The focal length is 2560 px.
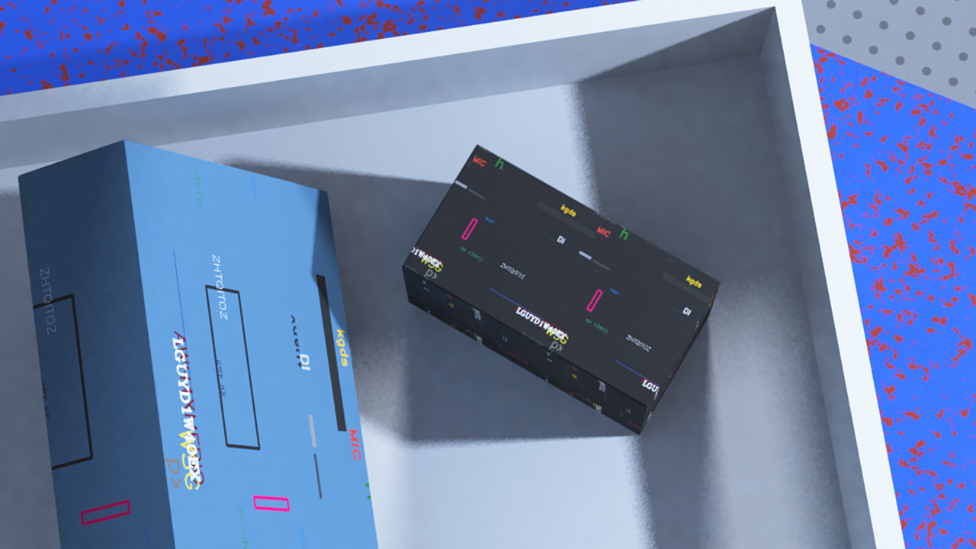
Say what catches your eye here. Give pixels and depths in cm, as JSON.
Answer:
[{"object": "box", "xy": [558, 289], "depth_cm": 110.6}]

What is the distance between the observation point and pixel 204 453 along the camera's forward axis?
3.393 ft

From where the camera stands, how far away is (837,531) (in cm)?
115.6

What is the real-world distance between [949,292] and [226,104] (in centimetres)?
34.3

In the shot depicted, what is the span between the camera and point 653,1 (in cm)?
113.7

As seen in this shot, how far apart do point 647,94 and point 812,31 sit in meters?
0.849

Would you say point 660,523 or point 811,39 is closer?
point 660,523

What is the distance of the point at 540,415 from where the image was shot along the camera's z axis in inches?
46.03

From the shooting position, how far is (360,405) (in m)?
1.171

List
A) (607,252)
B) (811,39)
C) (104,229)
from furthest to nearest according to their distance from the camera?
(811,39) → (607,252) → (104,229)

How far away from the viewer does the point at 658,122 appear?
47.22 inches

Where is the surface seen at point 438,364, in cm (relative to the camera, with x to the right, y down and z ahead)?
(-2.3, 4.1, 117.5)

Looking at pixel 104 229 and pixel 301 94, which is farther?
pixel 301 94

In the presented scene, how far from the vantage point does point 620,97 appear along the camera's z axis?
47.34 inches

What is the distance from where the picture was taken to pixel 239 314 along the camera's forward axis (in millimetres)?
1080

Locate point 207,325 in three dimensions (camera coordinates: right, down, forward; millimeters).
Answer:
(-116, 21, 1057)

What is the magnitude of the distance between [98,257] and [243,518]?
4.80 inches

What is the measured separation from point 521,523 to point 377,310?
0.389ft
